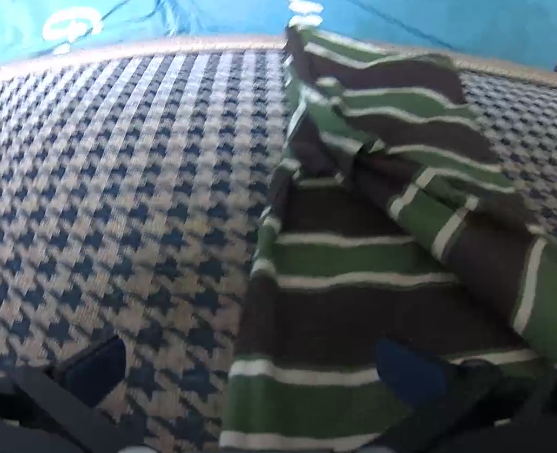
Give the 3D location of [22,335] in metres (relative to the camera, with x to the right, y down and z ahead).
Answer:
(-0.130, 0.055, 0.169)

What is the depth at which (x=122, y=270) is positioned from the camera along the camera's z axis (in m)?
0.207

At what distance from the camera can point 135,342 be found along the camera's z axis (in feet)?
0.571

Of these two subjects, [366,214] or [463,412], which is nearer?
[463,412]

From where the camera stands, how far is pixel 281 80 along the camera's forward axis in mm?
366

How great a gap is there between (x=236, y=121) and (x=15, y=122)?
21.5cm

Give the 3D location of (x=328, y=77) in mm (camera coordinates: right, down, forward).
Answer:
(42, -125, 319)

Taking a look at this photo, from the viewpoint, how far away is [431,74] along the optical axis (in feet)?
1.086

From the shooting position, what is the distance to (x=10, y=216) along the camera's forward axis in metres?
0.235

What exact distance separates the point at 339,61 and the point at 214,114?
12.1cm

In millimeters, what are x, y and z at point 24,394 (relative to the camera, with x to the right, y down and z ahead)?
(-57, 38, 72)

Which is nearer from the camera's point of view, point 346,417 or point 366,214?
point 346,417

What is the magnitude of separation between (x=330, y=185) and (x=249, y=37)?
272mm

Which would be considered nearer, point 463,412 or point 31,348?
point 463,412

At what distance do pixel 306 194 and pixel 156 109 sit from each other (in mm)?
162

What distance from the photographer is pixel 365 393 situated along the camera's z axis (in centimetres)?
15.7

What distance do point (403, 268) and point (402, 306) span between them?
0.99 inches

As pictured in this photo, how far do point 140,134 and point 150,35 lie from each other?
209mm

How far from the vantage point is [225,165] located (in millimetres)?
277

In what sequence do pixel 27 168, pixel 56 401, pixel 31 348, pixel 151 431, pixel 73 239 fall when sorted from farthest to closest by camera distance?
1. pixel 27 168
2. pixel 73 239
3. pixel 31 348
4. pixel 151 431
5. pixel 56 401

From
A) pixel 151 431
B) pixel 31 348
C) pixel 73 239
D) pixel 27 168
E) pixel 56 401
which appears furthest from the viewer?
pixel 27 168

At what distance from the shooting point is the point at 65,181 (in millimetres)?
260

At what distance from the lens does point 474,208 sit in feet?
0.696
